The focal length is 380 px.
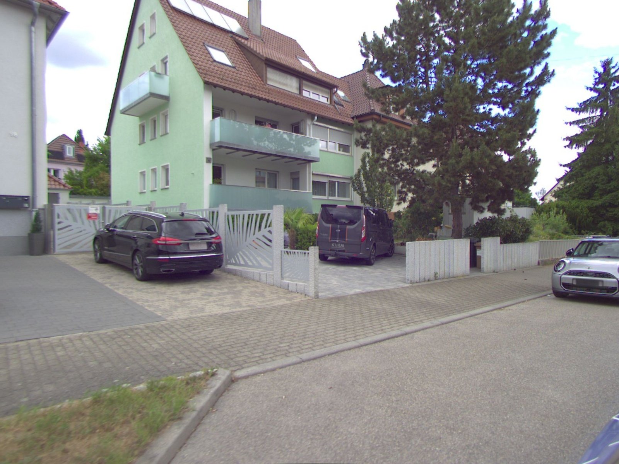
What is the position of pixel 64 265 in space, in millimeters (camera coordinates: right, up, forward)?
(-6271, -821, 9941)

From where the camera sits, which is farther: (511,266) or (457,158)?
(511,266)

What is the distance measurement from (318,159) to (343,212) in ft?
20.0

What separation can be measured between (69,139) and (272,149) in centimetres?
4079

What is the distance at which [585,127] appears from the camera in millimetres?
36069

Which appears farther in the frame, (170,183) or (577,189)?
(577,189)

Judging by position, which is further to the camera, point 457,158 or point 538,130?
point 538,130

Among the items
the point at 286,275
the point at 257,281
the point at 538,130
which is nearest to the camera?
the point at 257,281

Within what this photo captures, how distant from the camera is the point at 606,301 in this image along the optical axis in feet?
27.2

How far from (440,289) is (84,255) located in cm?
1023

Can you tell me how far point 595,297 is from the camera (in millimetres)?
8818

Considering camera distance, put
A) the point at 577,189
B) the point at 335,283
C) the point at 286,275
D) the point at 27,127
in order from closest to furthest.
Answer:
the point at 335,283
the point at 286,275
the point at 27,127
the point at 577,189

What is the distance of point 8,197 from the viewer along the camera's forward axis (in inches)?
438

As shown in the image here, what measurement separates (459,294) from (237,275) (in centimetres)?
529

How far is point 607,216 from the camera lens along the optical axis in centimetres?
3254

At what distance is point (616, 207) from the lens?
104ft

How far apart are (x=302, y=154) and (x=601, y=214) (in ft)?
94.6

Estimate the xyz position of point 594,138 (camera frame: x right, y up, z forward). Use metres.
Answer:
(26.65, 8.42, 35.36)

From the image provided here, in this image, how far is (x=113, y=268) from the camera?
998 cm

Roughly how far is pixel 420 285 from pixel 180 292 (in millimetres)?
5683

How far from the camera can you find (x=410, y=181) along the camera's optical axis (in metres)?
15.0

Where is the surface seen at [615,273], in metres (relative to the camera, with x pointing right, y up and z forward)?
(6.45, -0.84, 7.98)

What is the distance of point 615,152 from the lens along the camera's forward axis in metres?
34.0
